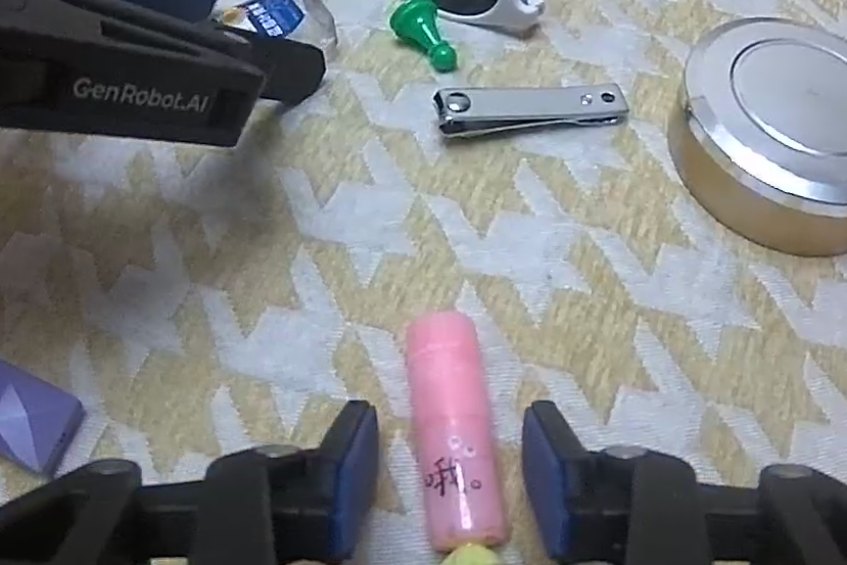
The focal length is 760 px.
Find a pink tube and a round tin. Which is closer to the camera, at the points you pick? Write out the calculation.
Pink tube: pixel (455, 450), depth ≈ 15.4 cm
Round tin: pixel (802, 133), depth ≈ 18.9 cm
Compare the depths: 15.4 < 18.9
Closer: pink tube
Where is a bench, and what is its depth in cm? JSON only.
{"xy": [674, 363], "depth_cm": 17.9}
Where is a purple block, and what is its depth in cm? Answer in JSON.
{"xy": [5, 409], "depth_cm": 15.9}
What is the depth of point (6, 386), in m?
0.162
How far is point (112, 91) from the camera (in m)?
0.134
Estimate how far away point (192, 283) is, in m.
0.197
